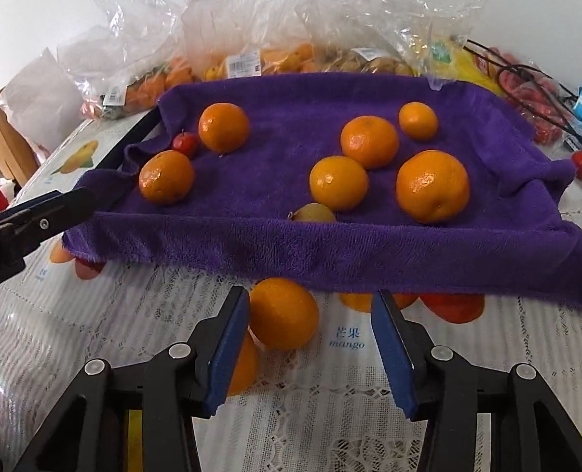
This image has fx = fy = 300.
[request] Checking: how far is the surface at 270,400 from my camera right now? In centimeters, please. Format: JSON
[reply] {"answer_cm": 12.0}
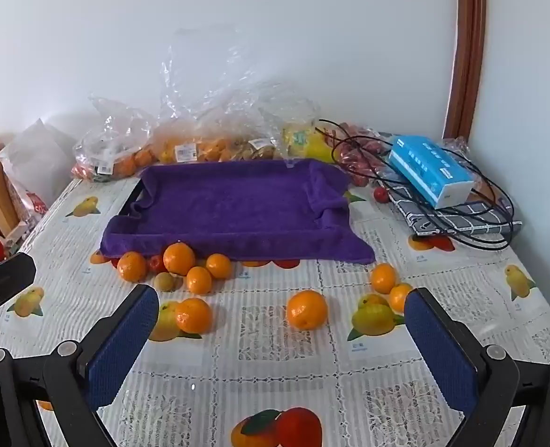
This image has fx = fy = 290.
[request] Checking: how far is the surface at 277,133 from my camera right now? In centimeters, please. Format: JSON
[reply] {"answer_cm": 50.6}
